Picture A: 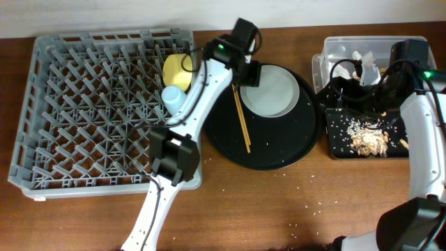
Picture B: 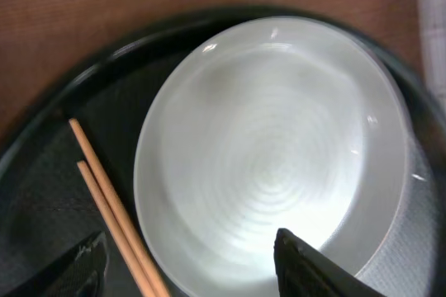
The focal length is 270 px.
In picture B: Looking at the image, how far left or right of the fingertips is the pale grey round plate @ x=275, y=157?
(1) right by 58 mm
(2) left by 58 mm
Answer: 1
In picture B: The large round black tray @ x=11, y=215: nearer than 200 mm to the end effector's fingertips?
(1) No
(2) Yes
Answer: 2
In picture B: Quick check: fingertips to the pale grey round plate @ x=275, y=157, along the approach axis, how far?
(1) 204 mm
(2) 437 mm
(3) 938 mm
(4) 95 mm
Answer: 4
